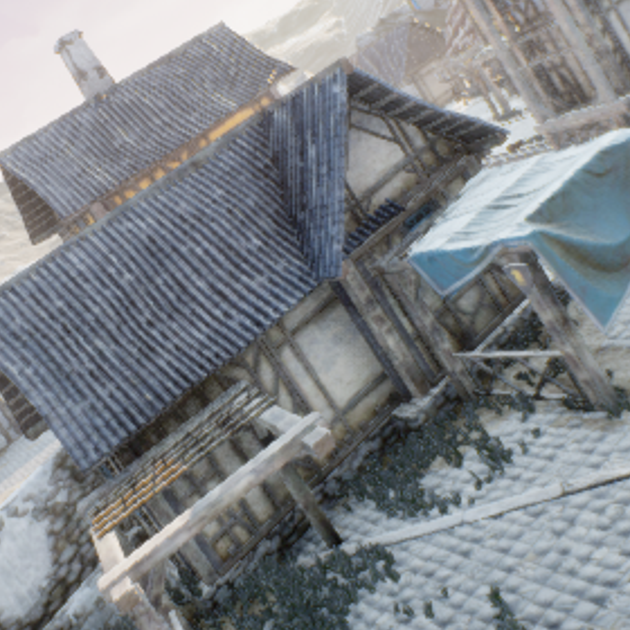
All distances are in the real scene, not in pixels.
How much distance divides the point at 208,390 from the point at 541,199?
6012mm

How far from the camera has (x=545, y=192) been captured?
1153cm

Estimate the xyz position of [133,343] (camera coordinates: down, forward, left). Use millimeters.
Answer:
(465, 12126, 3194)

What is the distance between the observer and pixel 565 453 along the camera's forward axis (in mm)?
11460

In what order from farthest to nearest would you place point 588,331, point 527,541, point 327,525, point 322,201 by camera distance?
1. point 588,331
2. point 322,201
3. point 327,525
4. point 527,541

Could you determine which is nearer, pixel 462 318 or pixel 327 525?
pixel 327 525

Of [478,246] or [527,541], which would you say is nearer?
[527,541]

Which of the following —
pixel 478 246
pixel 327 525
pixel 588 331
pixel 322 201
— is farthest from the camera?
pixel 588 331

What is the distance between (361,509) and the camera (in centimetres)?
1281

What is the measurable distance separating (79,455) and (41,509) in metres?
3.67

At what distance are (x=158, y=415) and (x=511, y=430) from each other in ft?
18.7

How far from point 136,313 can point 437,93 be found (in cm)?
4077

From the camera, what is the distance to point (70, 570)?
13.8 meters

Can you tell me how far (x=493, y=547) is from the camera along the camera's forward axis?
34.3 feet

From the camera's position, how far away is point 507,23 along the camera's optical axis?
79.5 ft

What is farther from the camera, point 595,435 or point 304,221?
point 304,221

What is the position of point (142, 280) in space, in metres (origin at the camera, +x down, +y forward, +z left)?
(-0.67, 12.92, 3.24)

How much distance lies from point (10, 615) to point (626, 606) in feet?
32.9

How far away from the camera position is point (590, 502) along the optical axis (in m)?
10.3

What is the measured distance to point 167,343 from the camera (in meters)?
12.2

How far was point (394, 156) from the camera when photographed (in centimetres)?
1453

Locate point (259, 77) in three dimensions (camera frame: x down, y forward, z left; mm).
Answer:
(-8386, 24824, 2082)

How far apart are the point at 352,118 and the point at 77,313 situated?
21.1 feet
